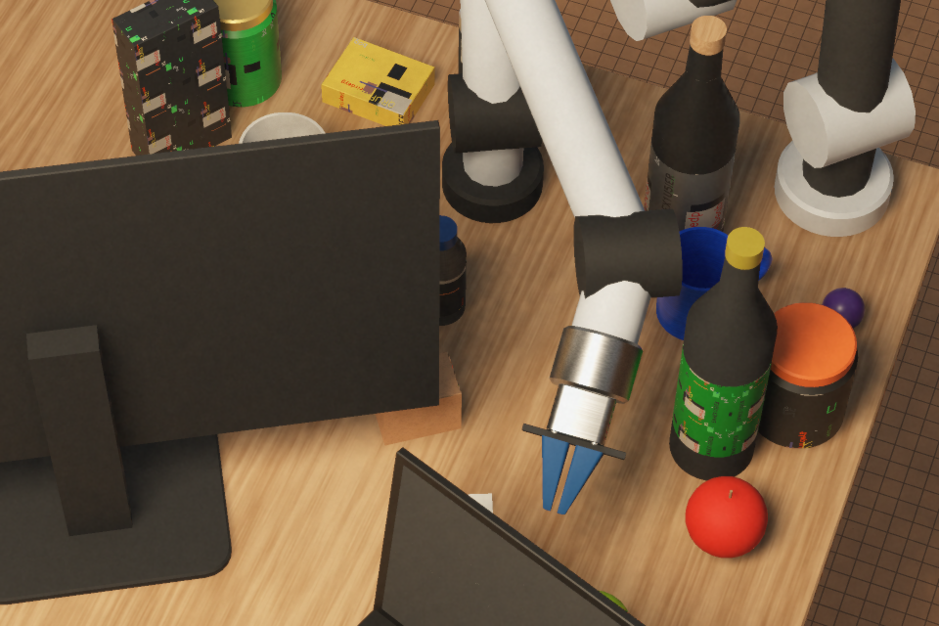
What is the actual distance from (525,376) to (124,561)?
40.2 cm

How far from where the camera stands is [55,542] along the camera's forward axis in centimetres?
217.2

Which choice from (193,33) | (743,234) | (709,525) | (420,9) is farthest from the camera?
(420,9)

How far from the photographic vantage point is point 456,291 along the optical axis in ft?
7.502

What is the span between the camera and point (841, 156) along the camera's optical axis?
2293mm

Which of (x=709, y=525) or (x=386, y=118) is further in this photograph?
(x=386, y=118)

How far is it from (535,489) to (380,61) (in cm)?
49.6

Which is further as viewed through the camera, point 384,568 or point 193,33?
point 193,33

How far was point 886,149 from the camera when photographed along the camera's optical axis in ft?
10.856

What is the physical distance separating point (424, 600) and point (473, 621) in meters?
0.055

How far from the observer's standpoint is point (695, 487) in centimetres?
222.3

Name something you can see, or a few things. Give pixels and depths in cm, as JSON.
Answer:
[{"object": "ball", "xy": [846, 304], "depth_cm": 229.4}]

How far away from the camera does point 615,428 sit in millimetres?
2258

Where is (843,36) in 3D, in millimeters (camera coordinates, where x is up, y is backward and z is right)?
(243, -2209, 328)

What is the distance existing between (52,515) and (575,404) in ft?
1.566

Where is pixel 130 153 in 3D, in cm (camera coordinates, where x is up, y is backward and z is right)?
(15.5, -243.6, -32.8)

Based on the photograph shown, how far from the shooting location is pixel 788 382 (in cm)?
217.2

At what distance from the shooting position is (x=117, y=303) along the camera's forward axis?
6.430ft
